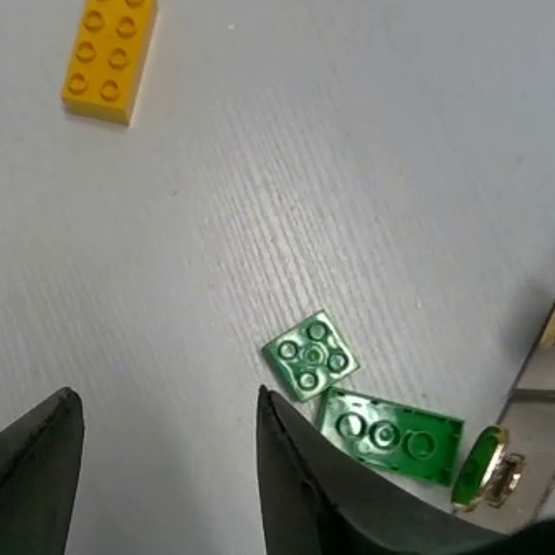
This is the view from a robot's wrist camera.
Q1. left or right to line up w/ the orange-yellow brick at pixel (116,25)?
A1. Left, no doubt.

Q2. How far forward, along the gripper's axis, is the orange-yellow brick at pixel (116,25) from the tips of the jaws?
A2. Around 22.2 centimeters to go.

